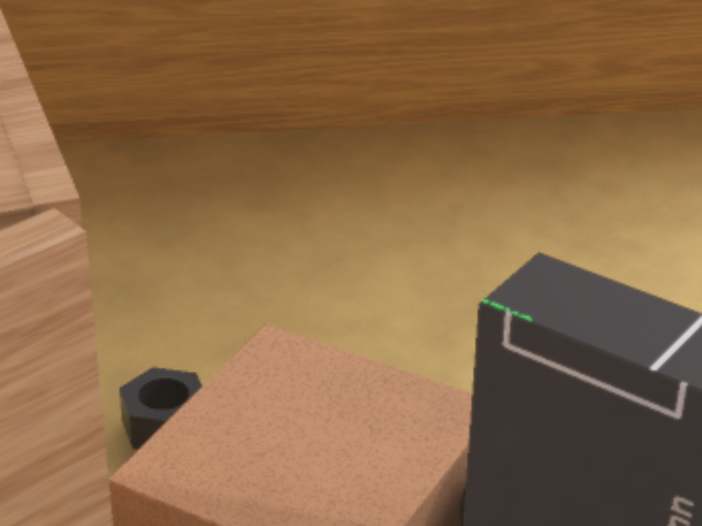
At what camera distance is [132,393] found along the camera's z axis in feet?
2.63

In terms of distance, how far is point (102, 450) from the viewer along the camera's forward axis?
18.11 inches

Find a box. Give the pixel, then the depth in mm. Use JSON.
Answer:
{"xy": [607, 522], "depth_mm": 574}

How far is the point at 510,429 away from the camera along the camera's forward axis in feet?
1.91

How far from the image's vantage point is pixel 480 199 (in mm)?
988

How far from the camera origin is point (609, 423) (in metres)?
0.55

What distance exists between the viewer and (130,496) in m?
0.69
